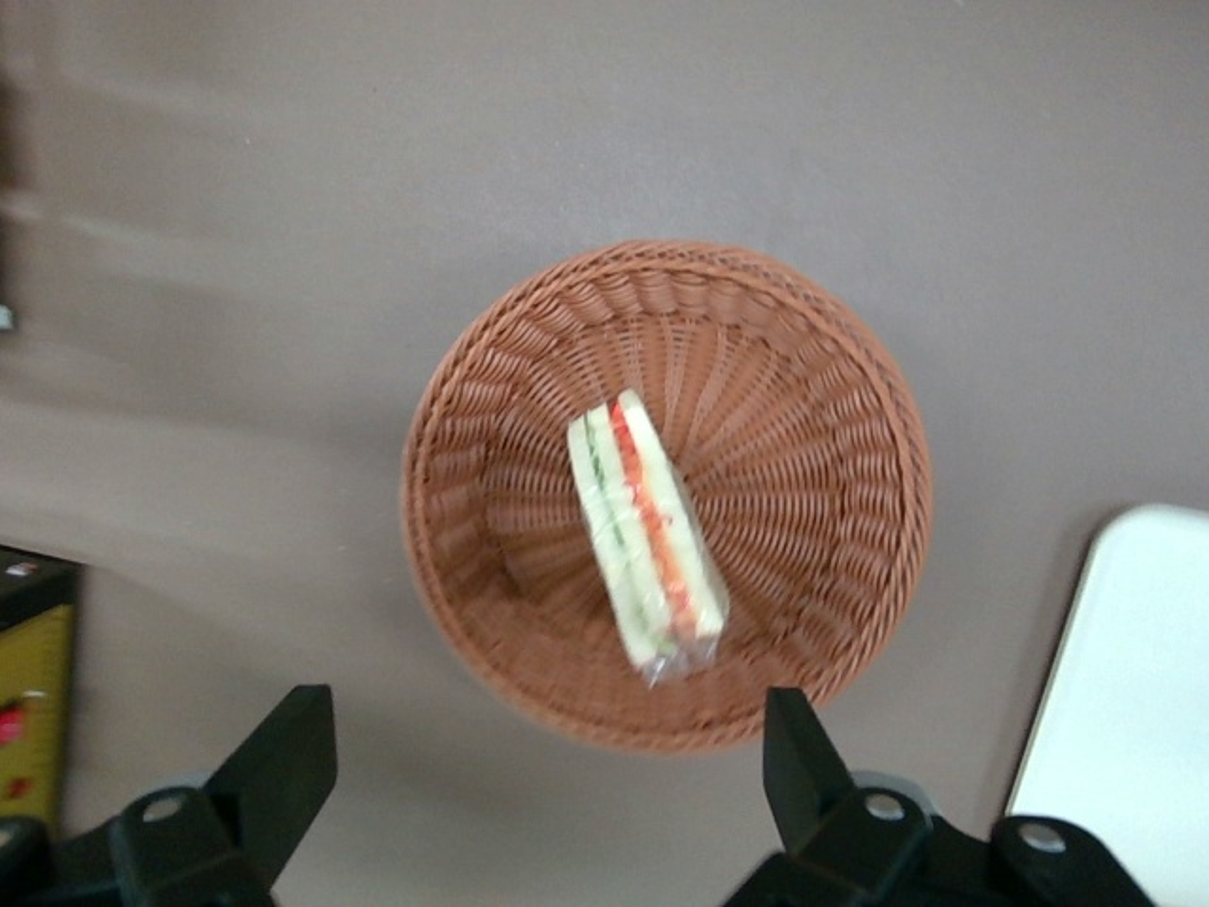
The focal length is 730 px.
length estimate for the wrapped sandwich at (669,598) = 6 in
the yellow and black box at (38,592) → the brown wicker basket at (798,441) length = 19 in
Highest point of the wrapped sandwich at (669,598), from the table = 5 in
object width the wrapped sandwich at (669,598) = 2 in
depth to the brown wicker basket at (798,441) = 17 in
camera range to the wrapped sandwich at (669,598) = 14 in
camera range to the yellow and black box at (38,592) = 18 in
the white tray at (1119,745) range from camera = 19 in
